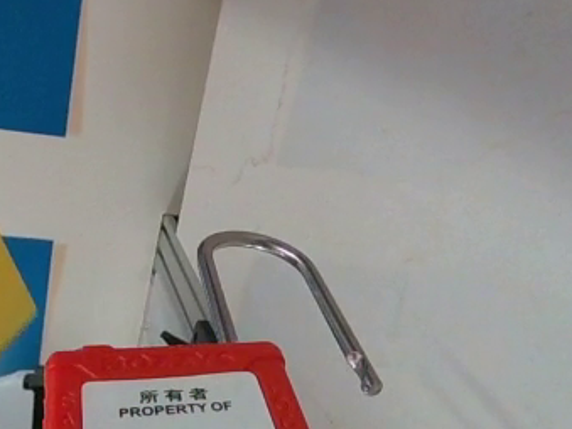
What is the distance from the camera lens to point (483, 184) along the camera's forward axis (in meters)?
0.289

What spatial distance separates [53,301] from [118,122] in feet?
0.757

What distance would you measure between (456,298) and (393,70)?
0.130 m

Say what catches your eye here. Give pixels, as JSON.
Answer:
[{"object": "silver shackle", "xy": [326, 309]}]

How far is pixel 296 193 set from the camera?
17.86 inches

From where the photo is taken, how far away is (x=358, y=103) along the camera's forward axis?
39.1 cm

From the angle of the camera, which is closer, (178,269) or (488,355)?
(488,355)

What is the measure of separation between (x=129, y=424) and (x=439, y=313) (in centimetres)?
23.7

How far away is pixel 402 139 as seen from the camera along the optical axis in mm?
347

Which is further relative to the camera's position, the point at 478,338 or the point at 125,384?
the point at 478,338

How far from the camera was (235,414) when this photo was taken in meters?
0.089

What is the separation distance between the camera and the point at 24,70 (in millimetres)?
651

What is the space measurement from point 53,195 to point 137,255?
12.6 centimetres

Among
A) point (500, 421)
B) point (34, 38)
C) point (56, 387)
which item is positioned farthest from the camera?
point (34, 38)

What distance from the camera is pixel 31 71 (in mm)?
654

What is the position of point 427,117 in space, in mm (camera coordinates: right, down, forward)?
(66, -45, 330)

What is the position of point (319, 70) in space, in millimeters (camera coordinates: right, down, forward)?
(20, -92, 441)

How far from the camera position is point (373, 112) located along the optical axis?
1.234 ft
